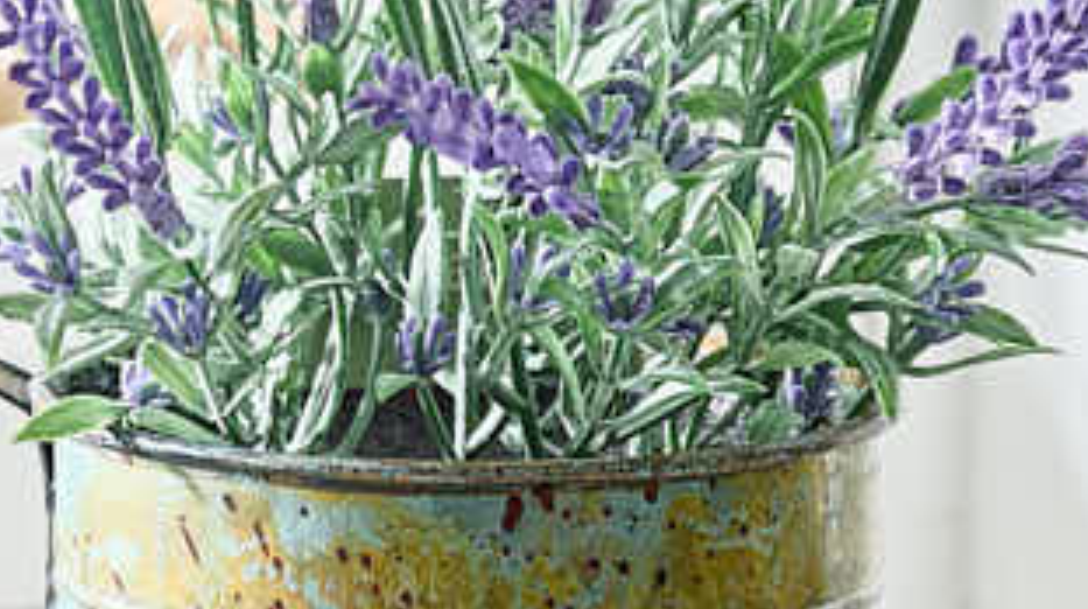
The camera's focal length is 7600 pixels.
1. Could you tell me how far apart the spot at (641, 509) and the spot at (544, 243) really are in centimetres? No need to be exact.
4 cm
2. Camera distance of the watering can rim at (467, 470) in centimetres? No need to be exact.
101 cm
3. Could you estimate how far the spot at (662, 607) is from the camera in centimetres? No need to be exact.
102 cm
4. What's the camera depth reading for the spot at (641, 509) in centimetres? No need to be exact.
102 cm
